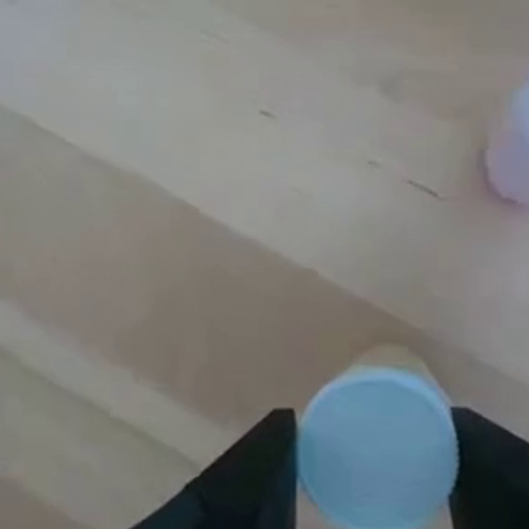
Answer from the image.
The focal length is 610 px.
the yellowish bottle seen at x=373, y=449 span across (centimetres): 2.8
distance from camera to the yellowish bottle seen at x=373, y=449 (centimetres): 9.6
